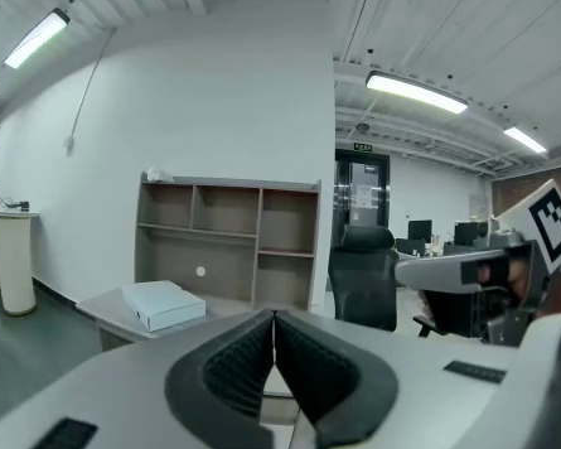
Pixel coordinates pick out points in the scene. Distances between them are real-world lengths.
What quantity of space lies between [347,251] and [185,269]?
0.95 m

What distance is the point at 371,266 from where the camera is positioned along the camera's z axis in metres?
1.15

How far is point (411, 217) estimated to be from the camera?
357.2 cm

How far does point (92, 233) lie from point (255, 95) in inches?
55.25

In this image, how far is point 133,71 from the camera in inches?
37.51

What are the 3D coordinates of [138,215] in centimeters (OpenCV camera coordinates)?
(-71.0, -4.4, 80.5)

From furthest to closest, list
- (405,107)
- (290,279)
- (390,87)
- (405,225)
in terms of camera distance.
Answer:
(405,225) → (405,107) → (390,87) → (290,279)

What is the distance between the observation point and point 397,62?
1503mm

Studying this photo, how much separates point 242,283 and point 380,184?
3650 millimetres

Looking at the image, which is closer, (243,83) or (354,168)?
(243,83)

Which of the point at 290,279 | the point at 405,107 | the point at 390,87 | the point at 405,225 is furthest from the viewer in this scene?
the point at 405,225

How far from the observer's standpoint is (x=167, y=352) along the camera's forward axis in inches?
2.31

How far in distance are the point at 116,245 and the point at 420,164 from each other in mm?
5072

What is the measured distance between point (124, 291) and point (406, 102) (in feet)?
11.74

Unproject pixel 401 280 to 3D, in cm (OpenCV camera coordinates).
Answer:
(10.5, 4.9, 14.8)

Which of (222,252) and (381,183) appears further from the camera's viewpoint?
(381,183)

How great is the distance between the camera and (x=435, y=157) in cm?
332.8

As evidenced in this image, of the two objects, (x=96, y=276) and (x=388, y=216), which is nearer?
(x=96, y=276)

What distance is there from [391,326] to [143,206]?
1611mm

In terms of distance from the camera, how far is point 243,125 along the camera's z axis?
3.099 ft

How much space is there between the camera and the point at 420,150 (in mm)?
3361

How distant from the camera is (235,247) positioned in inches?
36.76

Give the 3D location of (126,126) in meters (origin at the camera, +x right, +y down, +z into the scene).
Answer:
(-1.020, -0.655, 0.953)
